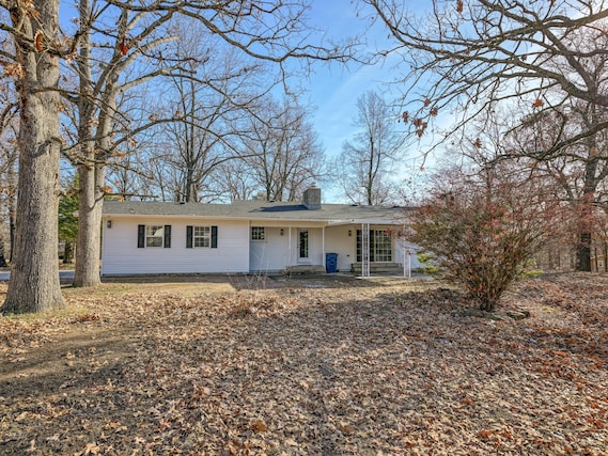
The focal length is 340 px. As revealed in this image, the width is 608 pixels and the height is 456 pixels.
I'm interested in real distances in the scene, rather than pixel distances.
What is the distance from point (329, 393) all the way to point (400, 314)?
3.75m

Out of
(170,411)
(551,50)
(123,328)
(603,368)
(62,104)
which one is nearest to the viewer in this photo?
(170,411)

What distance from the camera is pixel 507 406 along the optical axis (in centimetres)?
338

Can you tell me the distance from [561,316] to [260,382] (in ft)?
22.3

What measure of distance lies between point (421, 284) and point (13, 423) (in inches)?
411

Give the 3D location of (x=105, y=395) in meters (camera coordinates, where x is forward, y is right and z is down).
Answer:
(3.34, -1.94, 1.64)

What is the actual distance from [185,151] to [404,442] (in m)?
26.2

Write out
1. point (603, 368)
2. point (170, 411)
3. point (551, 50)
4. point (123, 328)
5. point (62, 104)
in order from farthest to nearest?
point (62, 104) > point (123, 328) > point (603, 368) > point (551, 50) > point (170, 411)

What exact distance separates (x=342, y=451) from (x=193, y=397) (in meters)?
1.52

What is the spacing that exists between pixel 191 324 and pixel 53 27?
18.8 ft

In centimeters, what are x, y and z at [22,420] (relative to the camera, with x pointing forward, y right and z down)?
(290, -238, 163)

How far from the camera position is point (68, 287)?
382 inches

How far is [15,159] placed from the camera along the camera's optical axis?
13.1 m

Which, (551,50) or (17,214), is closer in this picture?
(551,50)

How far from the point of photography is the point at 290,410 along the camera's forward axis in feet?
10.5

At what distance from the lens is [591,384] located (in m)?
3.91

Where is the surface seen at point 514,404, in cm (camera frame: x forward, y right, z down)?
(342, 214, 179)

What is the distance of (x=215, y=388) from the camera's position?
3.53 metres

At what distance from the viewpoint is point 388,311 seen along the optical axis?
7175 mm

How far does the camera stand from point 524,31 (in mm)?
3654

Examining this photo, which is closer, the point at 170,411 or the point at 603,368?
the point at 170,411

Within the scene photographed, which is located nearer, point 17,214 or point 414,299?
point 17,214

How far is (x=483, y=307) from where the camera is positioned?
7.10 metres
